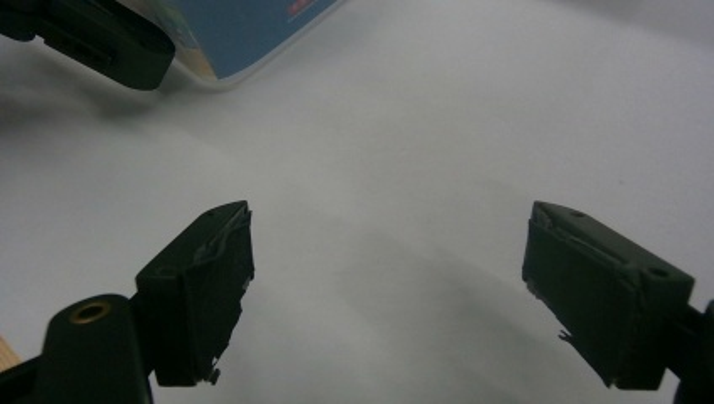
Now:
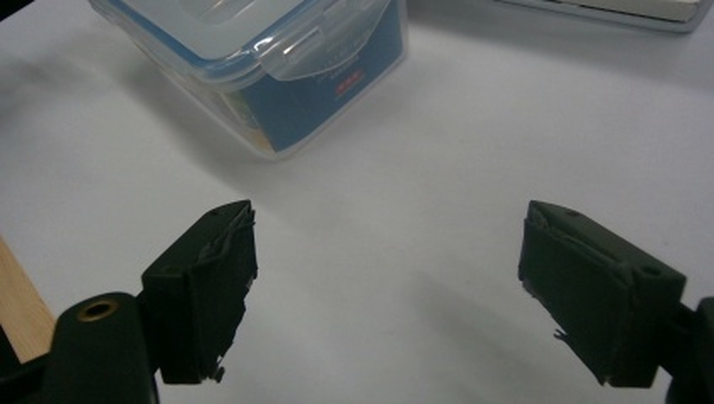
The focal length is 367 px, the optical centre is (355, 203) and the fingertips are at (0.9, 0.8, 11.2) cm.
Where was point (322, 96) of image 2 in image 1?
[272, 14]
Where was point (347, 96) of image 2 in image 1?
[302, 20]
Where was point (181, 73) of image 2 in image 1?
out of view
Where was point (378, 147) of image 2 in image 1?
[334, 80]
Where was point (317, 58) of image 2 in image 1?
out of view
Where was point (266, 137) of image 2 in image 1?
[207, 60]
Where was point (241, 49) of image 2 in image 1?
out of view
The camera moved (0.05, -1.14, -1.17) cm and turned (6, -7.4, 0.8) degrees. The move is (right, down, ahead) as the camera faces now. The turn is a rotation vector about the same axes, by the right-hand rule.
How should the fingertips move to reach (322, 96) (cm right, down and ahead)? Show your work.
Same point in image 1: (272, 14)
Lens distortion: small
With the camera's turn undone = (272, 14) rotated by (-6, 7.4, -0.8) degrees = (321, 64)
Shift in y = 64 − 96 = -32 px
Pixels from centre = 64 − 203 = -139 px
Depth = (focal length × move down − pixels from centre × move ahead) ÷ shift = (367 × (-1.14) − (-139) × (-1.17)) ÷ (-32) = (-418.38 − 162.63) ÷ (-32) = -581.01 ÷ (-32) = 18.2 cm
Right of the camera = (x − centre x) × depth ÷ focal length = (322 − 355) × 18.2 ÷ 367 = -1.6 cm
Down from the camera = (y − centre y) × depth ÷ focal length = (96 − 203) × 18.2 ÷ 367 = -5.3 cm
Offset = (right, down, depth) − fingertips = (-1.6, -5.3, 18.2) − (0.9, 0.8, 11.2) = (-2.5, -6.1, 7.0) cm
If I closed now, would that point be between the fingertips? no
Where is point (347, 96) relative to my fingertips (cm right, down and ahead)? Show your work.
Same point in image 1: (302, 20)
Lens distortion: small
With the camera's turn undone = (302, 20) rotated by (-6, 7.4, -0.8) degrees = (349, 68)
Shift in y = 68 − 96 = -28 px
Pixels from centre = 68 − 203 = -135 px
Depth = (focal length × move down − pixels from centre × move ahead) ÷ shift = (367 × (-1.14) − (-135) × (-1.17)) ÷ (-28) = (-418.38 − 157.95) ÷ (-28) = -576.33 ÷ (-28) = 20.6 cm
Right of the camera = (x − centre x) × depth ÷ focal length = (347 − 355) × 20.6 ÷ 367 = -0.4 cm
Down from the camera = (y − centre y) × depth ÷ focal length = (96 − 203) × 20.6 ÷ 367 = -6.0 cm
Offset = (right, down, depth) − fingertips = (-0.4, -6.0, 20.6) − (0.9, 0.8, 11.2) = (-1.3, -6.8, 9.4) cm
If I closed now, would that point be between the fingertips? no
